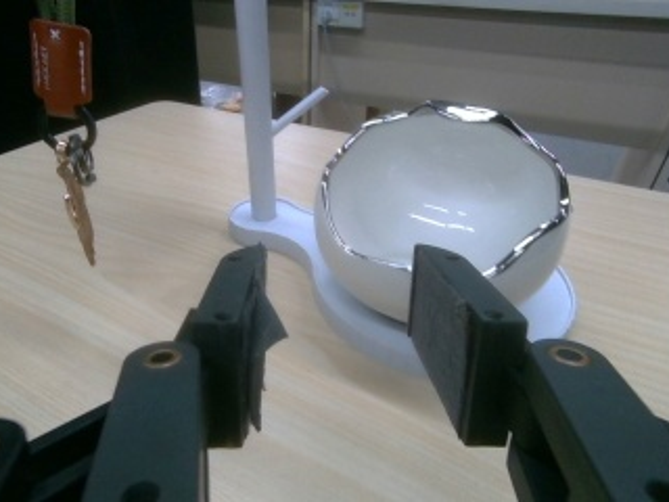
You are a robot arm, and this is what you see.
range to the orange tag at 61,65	19.0 cm.
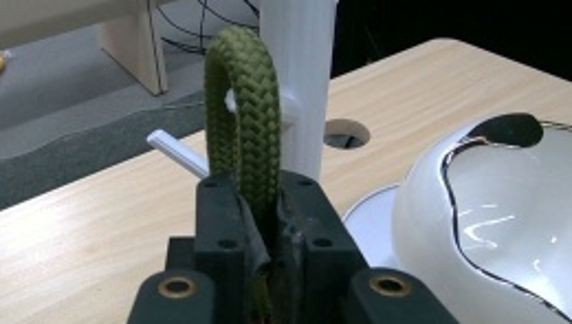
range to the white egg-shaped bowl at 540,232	31.5 cm.
